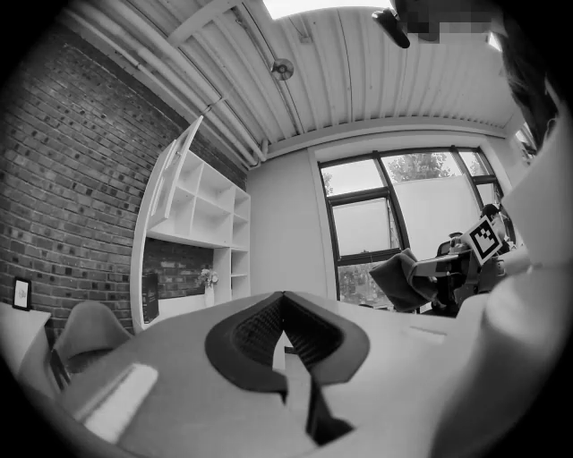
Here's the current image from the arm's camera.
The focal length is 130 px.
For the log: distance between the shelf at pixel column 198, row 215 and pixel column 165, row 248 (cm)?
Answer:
Just about 41.1 cm.
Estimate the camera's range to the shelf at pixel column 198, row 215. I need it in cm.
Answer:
Estimated at 110.2 cm.
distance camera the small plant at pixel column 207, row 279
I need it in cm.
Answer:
Approximately 92.4 cm.
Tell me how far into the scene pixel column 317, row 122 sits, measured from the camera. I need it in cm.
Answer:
It's roughly 159.8 cm from the lens.
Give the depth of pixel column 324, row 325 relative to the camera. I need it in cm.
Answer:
Looks like 6.3 cm.
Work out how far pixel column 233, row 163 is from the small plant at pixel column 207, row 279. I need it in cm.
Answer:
The distance is about 163.4 cm.
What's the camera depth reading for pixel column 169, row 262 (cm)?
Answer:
Estimated at 83.2 cm.
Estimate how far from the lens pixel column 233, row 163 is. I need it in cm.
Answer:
Maybe 182.0 cm.
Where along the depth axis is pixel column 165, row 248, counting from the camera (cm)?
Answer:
Roughly 82.2 cm from the viewpoint.
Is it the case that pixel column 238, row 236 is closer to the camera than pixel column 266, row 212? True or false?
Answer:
True
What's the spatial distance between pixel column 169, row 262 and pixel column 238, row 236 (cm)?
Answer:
The distance is about 75.1 cm.
